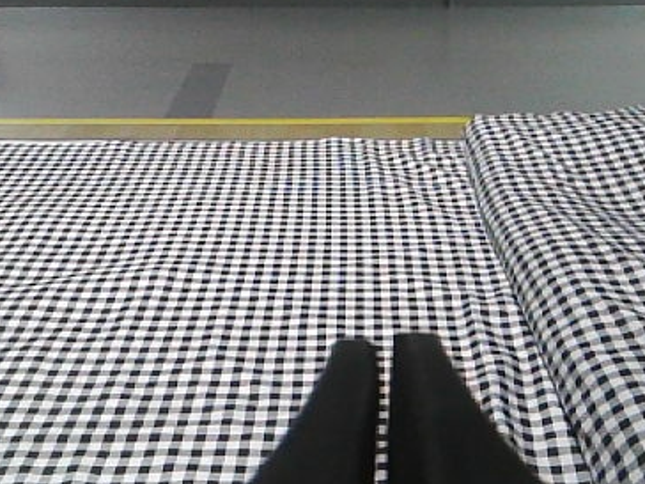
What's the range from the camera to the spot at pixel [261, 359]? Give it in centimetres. Approx. 91.8 cm.
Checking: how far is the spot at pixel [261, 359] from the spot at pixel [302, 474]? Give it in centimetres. Approx. 84.1 cm.
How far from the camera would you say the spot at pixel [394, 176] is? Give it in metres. Approx. 1.319 m.
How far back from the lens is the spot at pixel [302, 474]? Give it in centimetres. Approx. 8.5 cm.
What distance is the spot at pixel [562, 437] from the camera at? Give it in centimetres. Approx. 78.4 cm.
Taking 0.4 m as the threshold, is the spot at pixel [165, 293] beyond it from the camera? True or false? True.
